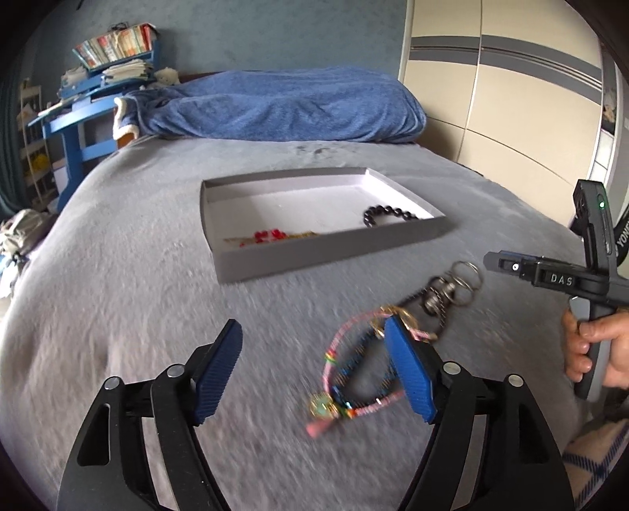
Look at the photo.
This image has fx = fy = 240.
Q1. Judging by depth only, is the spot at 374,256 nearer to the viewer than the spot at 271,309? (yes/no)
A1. no

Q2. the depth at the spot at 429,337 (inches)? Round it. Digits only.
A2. 7

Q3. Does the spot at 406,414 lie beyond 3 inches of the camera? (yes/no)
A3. yes

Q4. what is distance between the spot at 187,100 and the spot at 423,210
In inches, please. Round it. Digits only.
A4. 38

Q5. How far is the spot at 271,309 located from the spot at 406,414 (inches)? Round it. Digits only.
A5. 5

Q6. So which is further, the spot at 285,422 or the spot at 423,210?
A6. spot at 423,210

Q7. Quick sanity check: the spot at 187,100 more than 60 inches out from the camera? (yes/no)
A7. no

